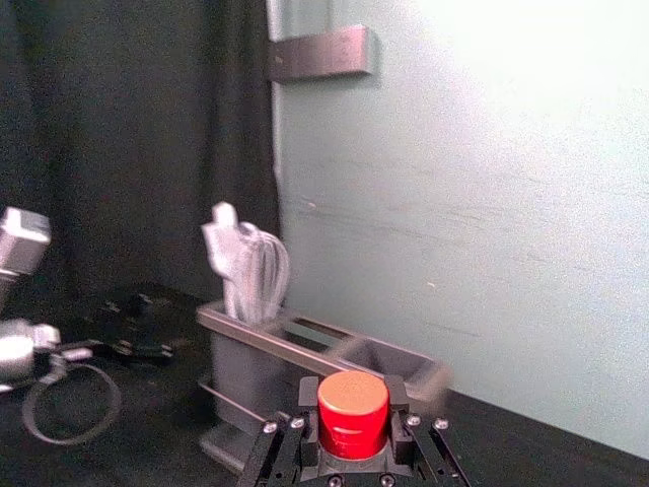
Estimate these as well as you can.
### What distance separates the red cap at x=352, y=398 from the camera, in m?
Estimated at 0.141 m.

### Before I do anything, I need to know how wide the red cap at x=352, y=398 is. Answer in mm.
My estimate is 23 mm.

